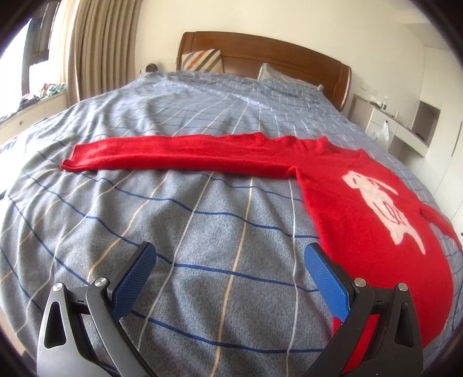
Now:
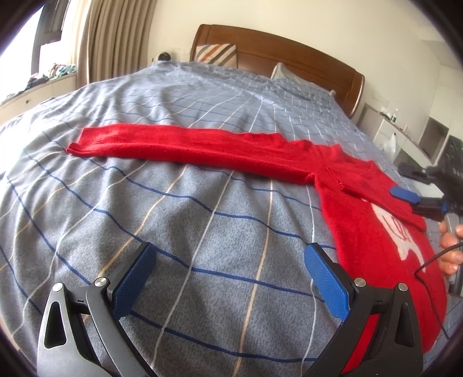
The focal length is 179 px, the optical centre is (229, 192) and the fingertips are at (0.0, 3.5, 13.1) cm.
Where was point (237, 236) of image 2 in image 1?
[214, 231]
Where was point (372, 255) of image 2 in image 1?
[360, 242]
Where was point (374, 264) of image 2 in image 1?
[363, 250]
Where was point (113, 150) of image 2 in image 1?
[102, 163]
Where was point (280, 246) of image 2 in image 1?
[258, 239]
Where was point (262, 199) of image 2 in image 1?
[241, 195]
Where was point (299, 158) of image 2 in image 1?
[280, 154]
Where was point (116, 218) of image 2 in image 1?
[106, 223]
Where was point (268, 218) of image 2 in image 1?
[246, 213]
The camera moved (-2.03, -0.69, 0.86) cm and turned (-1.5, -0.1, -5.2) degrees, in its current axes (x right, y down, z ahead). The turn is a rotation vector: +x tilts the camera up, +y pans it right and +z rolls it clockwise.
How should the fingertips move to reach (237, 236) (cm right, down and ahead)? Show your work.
In image 1: (214, 231)
Lens distortion: small
Without the rotation = (214, 231) rotated by (1.5, 0.1, 5.2) degrees = (211, 225)
Shift in x = 211 − 237 = -26 px
Pixels from centre = 211 − 229 = -18 px
Depth = (focal length × move right − pixels from centre × move ahead) / shift = (179 × (-2.03) − (-18) × 0.86) / (-26) = (-363.37 − (-15.48)) / (-26) = -347.89 / (-26) = 13.4 cm
Right of the camera = (x − centre x) × depth / focal length = (237 − 229) × 13.4 / 179 = 0.6 cm
Down from the camera = (y − centre y) × depth / focal length = (236 − 192) × 13.4 / 179 = 3.3 cm
Offset = (right, down, depth) − fingertips = (0.6, 3.3, 13.4) − (0.0, 3.5, 13.1) = (0.6, -0.2, 0.3) cm
Would the fingertips close on that exact spot? yes
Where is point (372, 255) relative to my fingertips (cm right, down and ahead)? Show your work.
In image 1: (360, 242)
Lens distortion: too large to triangulate
Depth by eye ≈ 13.1 cm
Right of the camera ≈ 14.8 cm
Down from the camera ≈ 6.5 cm
Offset = (right, down, depth) − fingertips = (14.8, 6.5, 13.1) − (0.0, 3.5, 13.1) = (14.8, 3.0, 0.0) cm
Would the fingertips close on that exact spot? no
